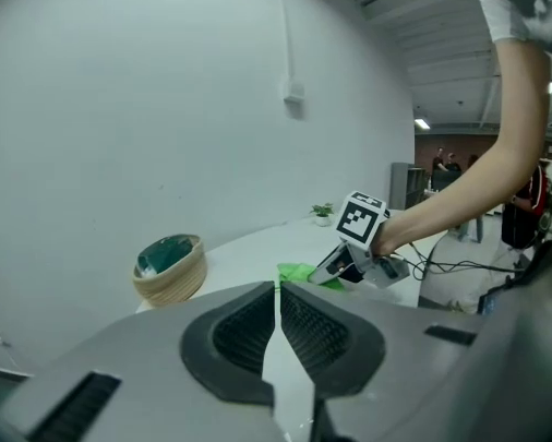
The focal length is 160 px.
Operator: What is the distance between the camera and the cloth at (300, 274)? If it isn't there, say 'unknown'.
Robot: 0.345 metres
